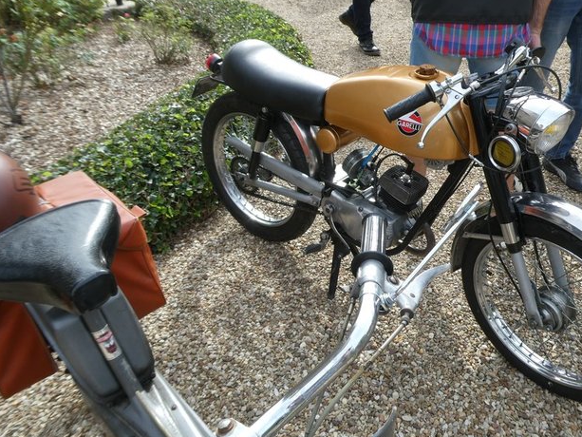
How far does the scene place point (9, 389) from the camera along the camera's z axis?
1.76m

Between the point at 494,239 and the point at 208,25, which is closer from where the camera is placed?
the point at 494,239

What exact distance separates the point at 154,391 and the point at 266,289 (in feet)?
3.72

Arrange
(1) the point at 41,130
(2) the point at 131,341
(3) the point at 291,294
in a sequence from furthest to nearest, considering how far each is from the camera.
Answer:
1. (1) the point at 41,130
2. (3) the point at 291,294
3. (2) the point at 131,341

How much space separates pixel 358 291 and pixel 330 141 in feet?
3.24

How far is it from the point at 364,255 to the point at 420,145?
388 mm

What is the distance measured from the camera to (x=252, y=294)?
106 inches

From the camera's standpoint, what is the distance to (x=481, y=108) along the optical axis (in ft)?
5.25

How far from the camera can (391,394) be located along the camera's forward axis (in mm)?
2116

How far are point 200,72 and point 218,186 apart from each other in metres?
2.23

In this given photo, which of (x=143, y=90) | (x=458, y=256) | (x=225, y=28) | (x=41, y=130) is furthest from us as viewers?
(x=225, y=28)

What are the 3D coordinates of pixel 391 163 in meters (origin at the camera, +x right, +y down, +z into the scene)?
(0.77, -0.42, 3.68)

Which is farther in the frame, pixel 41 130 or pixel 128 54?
pixel 128 54

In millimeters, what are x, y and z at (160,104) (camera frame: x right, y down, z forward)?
(-1004, -887, 3833)

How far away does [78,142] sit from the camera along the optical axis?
148 inches

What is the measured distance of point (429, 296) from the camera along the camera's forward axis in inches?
100

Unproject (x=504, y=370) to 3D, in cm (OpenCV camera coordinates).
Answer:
(97, 69, 214)

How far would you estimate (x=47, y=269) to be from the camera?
1189mm

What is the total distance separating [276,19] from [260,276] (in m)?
4.09

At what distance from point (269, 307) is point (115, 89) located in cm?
301

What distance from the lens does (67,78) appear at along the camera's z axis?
15.4 feet

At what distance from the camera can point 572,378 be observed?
1.95m

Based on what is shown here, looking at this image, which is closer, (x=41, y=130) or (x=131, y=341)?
(x=131, y=341)
